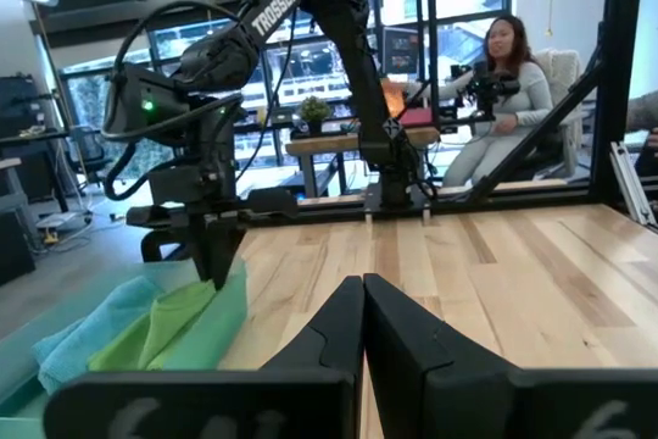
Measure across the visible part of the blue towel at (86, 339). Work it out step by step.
Physical size: about 14.8 cm
Endpoints: (37, 374), (159, 289)
Size in the image = sqrt((159 - 37)^2 + (374 - 289)^2) = 149 px
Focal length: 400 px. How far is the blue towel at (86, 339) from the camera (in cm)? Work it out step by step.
Depth = focal length * physical size / size in the image = 400 * 14.8 / 149 = 39.7 cm
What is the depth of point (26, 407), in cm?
36.6
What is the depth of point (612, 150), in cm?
65.6
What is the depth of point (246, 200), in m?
0.417
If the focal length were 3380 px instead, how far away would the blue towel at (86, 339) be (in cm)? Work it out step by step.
Depth = focal length * physical size / size in the image = 3380 * 14.8 / 149 = 335.7 cm
